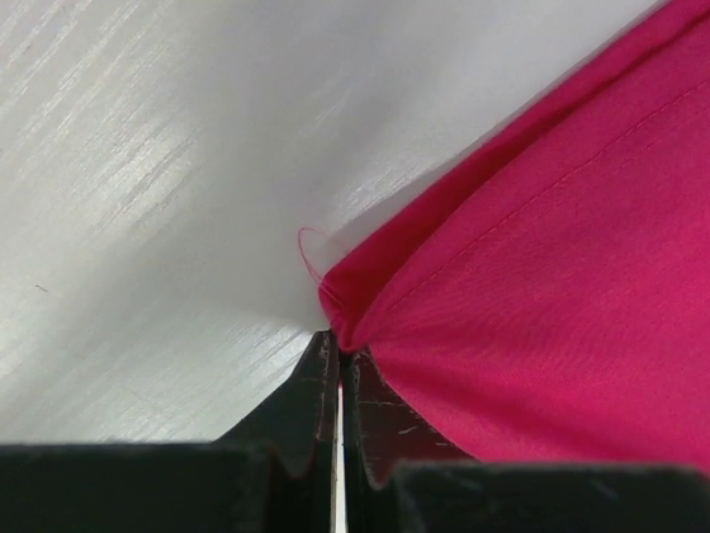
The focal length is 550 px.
Of the spot at (43,90) and the spot at (255,276), the one with the larger depth is the spot at (255,276).
The z-distance from the camera to the spot at (432,264) is 15 cm.
The camera sees the spot at (403,137) at a depth of 13 cm.
From the viewpoint of this photo, the spot at (6,194) is 12 cm away.
Relative to the camera, the spot at (151,182) sits at a depth of 13 cm.
Measured in 3D, the distance from the spot at (43,90) to the spot at (255,276) is 6 cm.
